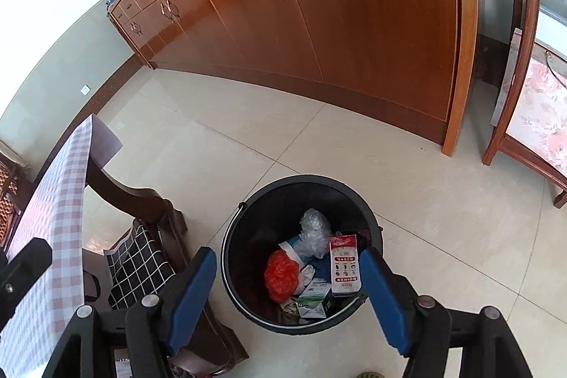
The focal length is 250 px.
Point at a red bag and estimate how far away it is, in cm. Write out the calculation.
Location: (282, 275)
Endpoints: (264, 271), (298, 282)
Size in the image = sqrt((298 - 264)^2 + (282 - 271)^2) = 36 px
Physical size ≈ 6.6 cm
Distance from the camera = focal length * physical size / size in the image = 250 * 6.6 / 36 = 45.8 cm
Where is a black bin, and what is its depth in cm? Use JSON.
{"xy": [244, 227], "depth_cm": 41.6}
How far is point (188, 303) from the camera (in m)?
0.080
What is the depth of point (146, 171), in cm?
101.7
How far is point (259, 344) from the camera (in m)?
0.502
